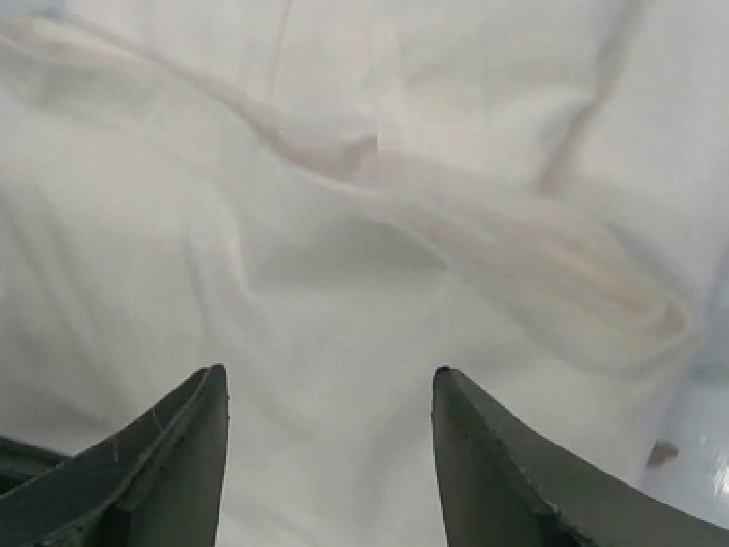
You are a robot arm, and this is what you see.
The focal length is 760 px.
Measured from the camera, the cloth @ (339,207) is 9 in away.
The actual distance between pixel (20,37) and the cloth @ (339,207) is close to 5 in.
Pixel (138,412) sits 11 in from the camera.
In the real scene, pixel (165,339) and pixel (236,236) are separated by 2 in, point to point.
Ranking pixel (532,165) and pixel (165,339) by depth, the farther comes out as pixel (165,339).
The camera depth at pixel (82,254) is 11 in.
The range from the camera to pixel (20,37) is 10 in.
Relative to the camera, pixel (242,370) sits at a depth of 10 in.
